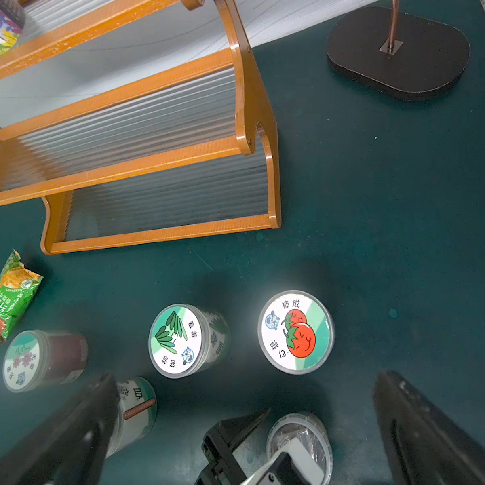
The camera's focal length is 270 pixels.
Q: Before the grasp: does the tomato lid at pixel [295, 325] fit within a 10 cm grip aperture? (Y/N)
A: Y
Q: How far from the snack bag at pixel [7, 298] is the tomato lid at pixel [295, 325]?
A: 59.0 cm
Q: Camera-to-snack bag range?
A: 55.0 cm
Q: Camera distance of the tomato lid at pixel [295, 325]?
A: 30.7 cm
